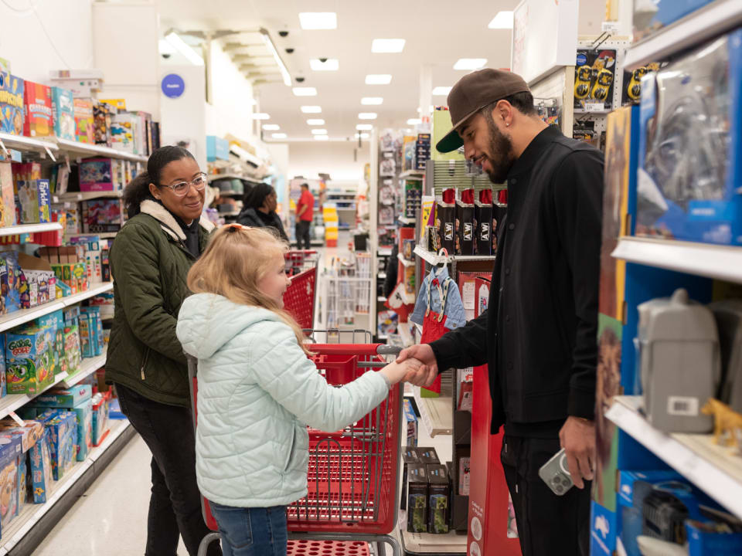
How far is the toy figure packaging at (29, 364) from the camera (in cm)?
334.8
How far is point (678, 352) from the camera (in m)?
1.006
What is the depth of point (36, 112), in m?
3.492
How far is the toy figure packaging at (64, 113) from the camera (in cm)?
380.9
